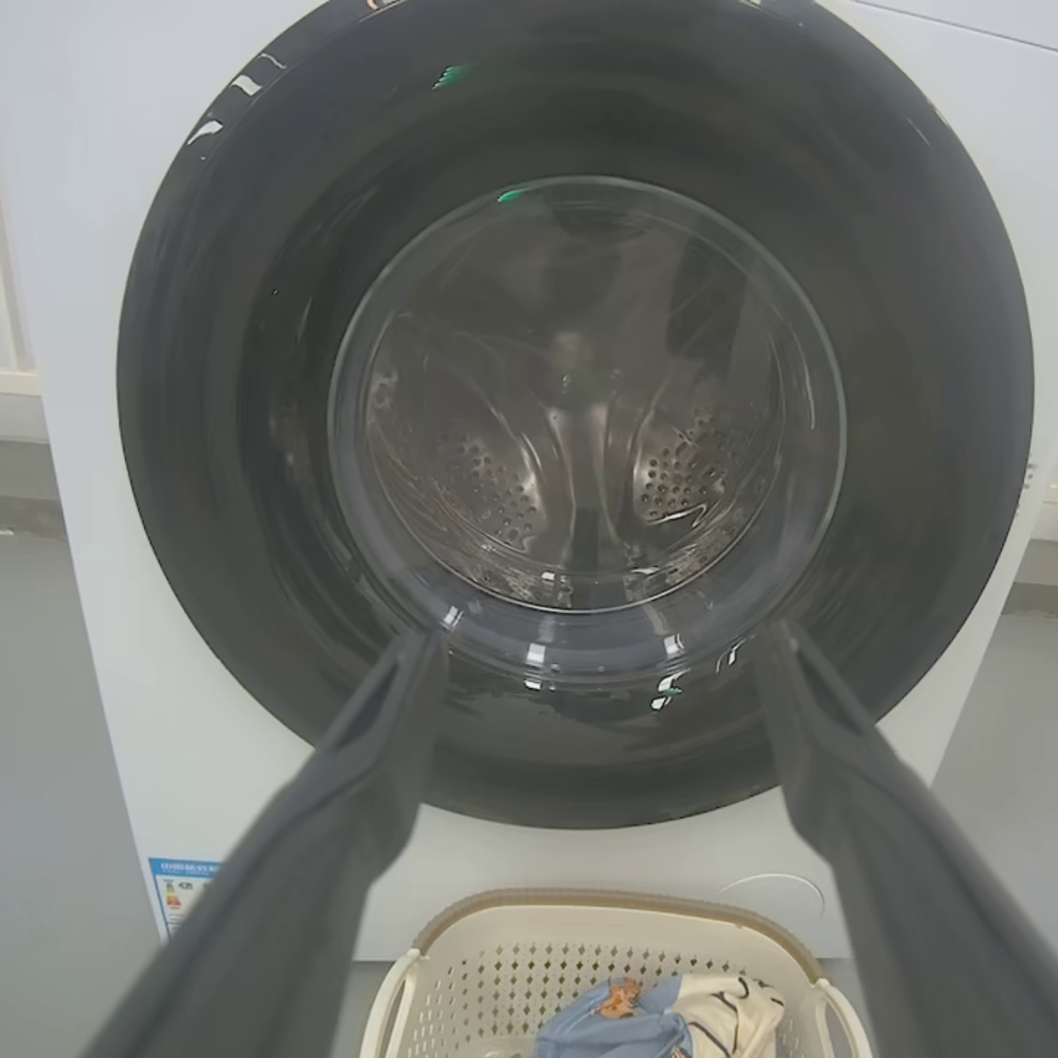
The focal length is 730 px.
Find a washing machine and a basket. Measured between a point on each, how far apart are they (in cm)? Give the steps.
Washing machine: at (566, 306), depth: about 41.7 cm
Basket: at (520, 945), depth: about 55.1 cm
Gap across the image: about 44.1 cm
Depth gap = 55.1 - 41.7 = 13.4 cm
Straight-line distance = sqrt(gap across the image^2 + depth gap^2) = sqrt(44.1^2 + 13.4^2) = 46.1 cm
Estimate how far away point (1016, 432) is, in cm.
39.4
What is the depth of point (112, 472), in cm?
40.1
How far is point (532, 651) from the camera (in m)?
0.502
